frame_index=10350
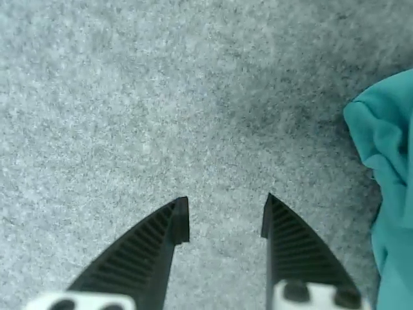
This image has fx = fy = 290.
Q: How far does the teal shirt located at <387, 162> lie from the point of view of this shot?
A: ~6 in
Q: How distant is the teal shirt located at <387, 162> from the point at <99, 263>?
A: ~6 in
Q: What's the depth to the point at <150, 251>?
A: ~4 in
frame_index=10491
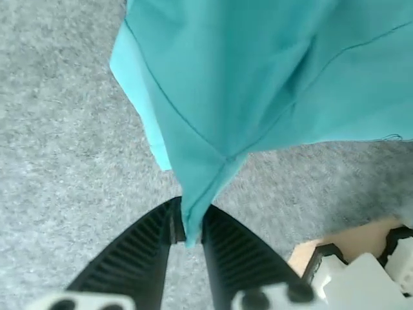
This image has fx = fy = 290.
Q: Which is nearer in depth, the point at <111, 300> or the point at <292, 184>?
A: the point at <111, 300>
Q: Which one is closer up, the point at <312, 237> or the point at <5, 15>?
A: the point at <5, 15>
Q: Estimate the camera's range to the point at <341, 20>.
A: ~6 in
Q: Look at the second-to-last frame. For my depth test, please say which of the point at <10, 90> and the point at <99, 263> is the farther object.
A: the point at <10, 90>
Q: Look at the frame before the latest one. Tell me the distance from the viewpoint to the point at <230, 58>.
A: ~7 in
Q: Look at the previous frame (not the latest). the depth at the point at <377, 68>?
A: ~7 in
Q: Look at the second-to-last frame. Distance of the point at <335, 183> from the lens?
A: ~7 in
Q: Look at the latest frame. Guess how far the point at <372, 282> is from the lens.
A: ~7 in
